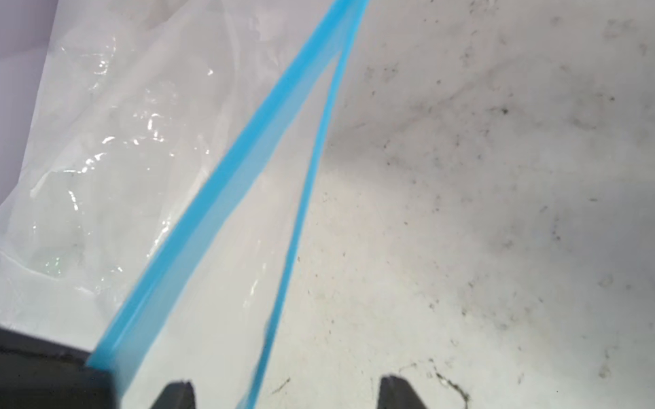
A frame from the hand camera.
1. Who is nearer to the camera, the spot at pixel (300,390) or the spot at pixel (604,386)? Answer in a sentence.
Out of the spot at pixel (300,390) and the spot at pixel (604,386), closest to the camera is the spot at pixel (604,386).
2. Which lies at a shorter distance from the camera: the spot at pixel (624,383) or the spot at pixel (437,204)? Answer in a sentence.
Of the two, the spot at pixel (624,383) and the spot at pixel (437,204), the one nearest the camera is the spot at pixel (624,383).
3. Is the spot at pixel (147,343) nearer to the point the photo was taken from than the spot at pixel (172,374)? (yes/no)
Yes
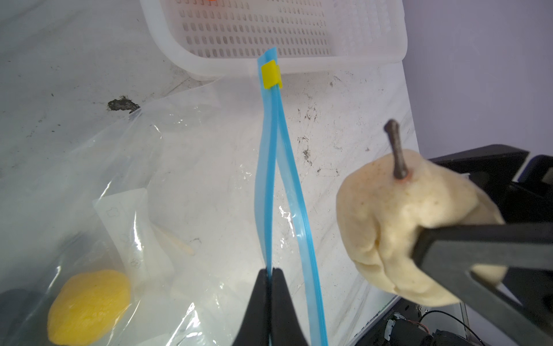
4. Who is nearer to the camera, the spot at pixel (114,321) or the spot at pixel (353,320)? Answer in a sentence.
Out of the spot at pixel (114,321) and the spot at pixel (353,320), closest to the camera is the spot at pixel (114,321).
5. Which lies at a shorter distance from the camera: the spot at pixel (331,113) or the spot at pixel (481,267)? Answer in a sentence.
Of the two, the spot at pixel (331,113) and the spot at pixel (481,267), the one nearest the camera is the spot at pixel (481,267).
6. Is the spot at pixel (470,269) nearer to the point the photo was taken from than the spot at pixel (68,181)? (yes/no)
Yes
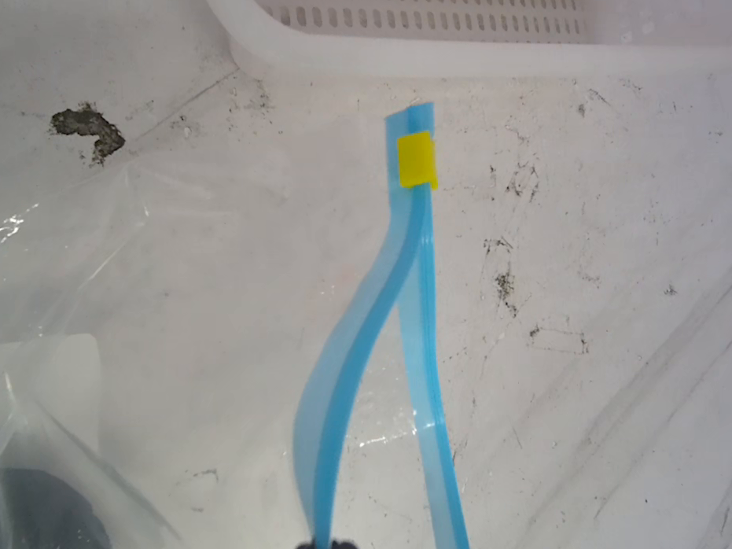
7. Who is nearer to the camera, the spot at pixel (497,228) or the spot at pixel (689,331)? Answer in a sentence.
Out of the spot at pixel (497,228) and the spot at pixel (689,331), closest to the camera is the spot at pixel (497,228).
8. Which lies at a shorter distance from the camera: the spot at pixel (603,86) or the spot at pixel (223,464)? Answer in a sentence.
Of the two, the spot at pixel (603,86) and the spot at pixel (223,464), the one nearest the camera is the spot at pixel (223,464).
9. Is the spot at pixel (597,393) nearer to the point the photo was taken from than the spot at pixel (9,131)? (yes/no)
No
